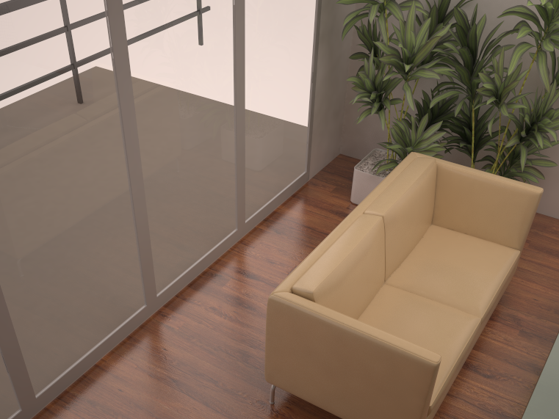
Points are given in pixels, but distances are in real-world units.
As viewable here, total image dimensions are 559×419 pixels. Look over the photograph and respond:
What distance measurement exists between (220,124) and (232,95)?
20cm

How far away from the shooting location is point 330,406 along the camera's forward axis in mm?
3264

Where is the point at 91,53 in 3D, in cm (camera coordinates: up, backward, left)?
(71, -305, 86)

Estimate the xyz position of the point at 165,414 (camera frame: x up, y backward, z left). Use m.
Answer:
(-1.13, -3.45, 0.63)

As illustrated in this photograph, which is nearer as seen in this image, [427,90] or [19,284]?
[19,284]

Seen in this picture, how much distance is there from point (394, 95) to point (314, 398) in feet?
9.91

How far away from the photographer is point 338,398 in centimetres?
320

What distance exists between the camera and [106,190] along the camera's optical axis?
11.2 ft

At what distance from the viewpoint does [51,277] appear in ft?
10.6

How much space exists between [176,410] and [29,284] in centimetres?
106

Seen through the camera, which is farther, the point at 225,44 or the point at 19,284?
the point at 225,44

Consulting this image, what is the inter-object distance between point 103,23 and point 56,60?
0.31 meters

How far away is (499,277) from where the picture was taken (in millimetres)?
3910

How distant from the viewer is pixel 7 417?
127 inches

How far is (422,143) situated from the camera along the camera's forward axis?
4.77 meters

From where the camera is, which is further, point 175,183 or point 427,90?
point 427,90

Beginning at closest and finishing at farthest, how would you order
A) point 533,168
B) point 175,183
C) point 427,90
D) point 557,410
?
point 557,410, point 175,183, point 533,168, point 427,90

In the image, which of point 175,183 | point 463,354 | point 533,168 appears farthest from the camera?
point 533,168

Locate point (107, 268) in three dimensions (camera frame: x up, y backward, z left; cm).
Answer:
(-33, -359, 97)

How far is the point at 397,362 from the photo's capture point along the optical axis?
9.44ft

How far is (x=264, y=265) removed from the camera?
4.62 m

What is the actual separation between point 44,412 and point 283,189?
259 centimetres

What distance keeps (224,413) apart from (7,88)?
197 centimetres
